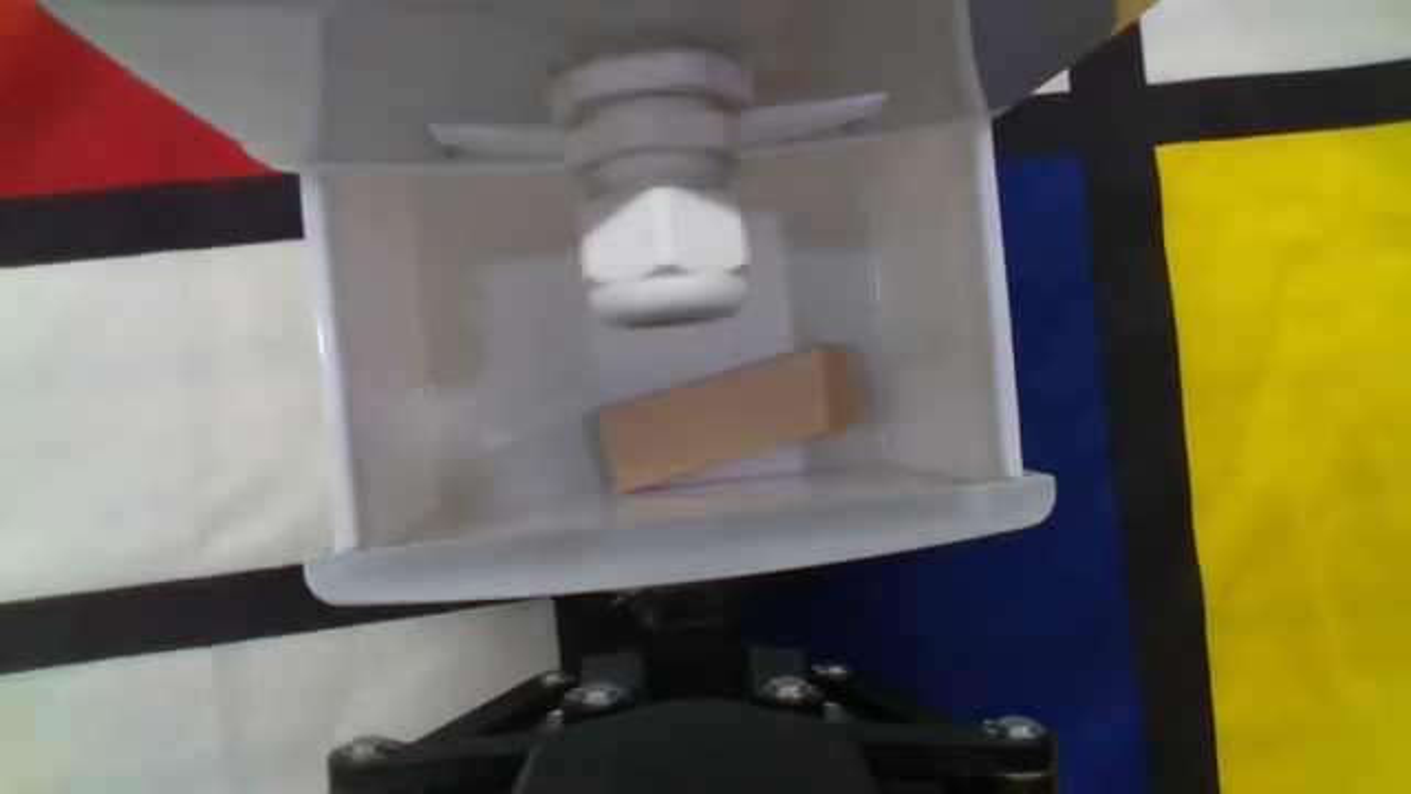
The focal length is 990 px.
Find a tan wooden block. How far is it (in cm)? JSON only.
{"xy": [728, 415], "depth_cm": 28.3}
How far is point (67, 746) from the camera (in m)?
0.293
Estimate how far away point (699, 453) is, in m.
0.276
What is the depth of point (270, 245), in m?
0.300
